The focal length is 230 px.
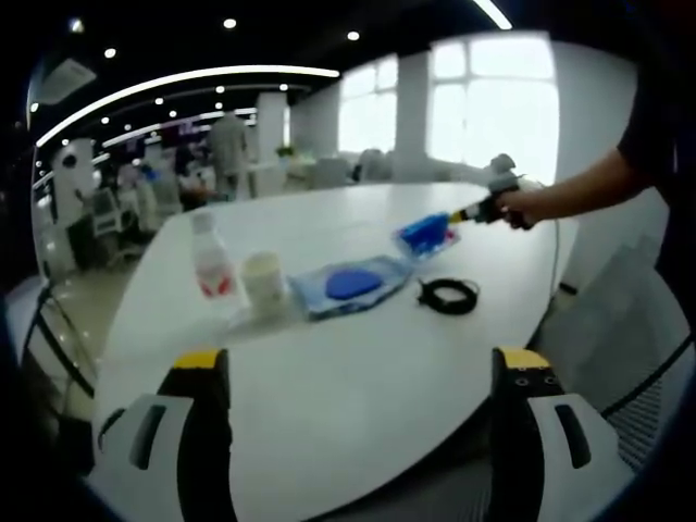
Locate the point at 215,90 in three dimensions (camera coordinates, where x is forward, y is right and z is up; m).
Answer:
(3.468, -3.190, 3.721)

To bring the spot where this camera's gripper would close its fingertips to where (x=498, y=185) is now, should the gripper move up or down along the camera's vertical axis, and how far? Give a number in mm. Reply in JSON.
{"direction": "up", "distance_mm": 181}

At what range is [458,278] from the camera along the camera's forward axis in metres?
0.448

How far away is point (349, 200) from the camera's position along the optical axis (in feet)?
3.343

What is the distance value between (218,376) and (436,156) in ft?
10.507

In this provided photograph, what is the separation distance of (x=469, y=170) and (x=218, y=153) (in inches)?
117.32

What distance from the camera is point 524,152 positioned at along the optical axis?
1.765 metres

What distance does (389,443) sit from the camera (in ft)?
0.550

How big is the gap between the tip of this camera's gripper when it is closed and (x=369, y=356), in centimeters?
17.0

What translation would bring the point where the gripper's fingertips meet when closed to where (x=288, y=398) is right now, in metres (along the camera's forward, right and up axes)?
(0.086, -0.072, -0.105)

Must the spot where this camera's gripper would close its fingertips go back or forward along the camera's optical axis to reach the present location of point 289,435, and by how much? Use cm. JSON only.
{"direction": "forward", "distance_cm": 4.5}

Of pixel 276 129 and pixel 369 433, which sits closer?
pixel 369 433

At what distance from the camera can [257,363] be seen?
24.7 centimetres

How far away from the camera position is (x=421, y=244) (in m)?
0.461

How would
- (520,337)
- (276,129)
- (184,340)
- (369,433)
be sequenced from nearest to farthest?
1. (369,433)
2. (184,340)
3. (520,337)
4. (276,129)

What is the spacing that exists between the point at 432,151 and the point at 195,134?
10.513ft

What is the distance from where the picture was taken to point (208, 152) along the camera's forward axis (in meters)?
2.161

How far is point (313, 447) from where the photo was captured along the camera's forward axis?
0.160 meters

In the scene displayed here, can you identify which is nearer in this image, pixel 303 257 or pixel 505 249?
pixel 303 257

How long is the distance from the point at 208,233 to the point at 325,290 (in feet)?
0.689

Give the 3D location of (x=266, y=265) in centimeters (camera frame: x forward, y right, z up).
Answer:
(31.9, -13.1, -1.5)

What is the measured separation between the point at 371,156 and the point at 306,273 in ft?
8.569

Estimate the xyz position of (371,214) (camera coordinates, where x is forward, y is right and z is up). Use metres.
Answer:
(0.832, 0.051, 0.149)

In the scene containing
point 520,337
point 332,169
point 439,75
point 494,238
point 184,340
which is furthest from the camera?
point 439,75

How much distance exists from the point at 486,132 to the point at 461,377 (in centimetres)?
274.7

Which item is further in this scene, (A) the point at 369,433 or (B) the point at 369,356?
(B) the point at 369,356

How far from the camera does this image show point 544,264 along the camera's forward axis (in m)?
0.516
